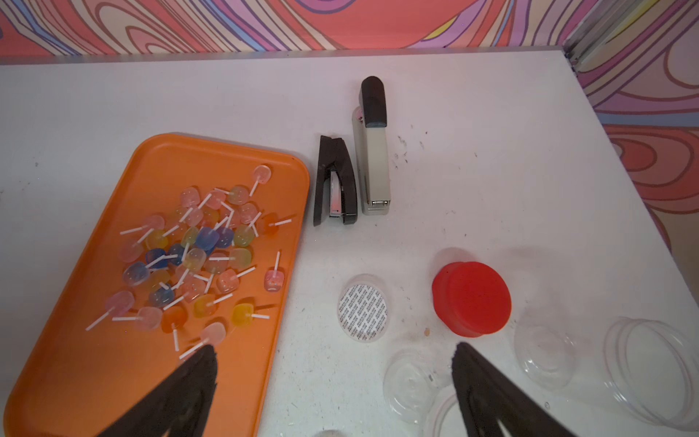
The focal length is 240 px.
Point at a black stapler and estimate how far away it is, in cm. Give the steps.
Location: (334, 181)
Edges: (335, 216), (339, 138)
Apparent size = √((339 - 335)² + (216 - 138)²) = 78 px
Actual size ≈ 9.4 cm
Depth = focal length · actual size / apparent size = 240 · 9.4 / 78 = 28.9 cm
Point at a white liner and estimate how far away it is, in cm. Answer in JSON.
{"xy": [362, 308], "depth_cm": 26.2}
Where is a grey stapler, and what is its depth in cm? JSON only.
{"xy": [371, 144], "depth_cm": 27.8}
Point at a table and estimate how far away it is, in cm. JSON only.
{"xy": [491, 152], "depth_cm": 33.7}
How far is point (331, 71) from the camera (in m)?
0.377
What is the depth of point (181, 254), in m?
0.265
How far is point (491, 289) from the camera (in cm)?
24.5
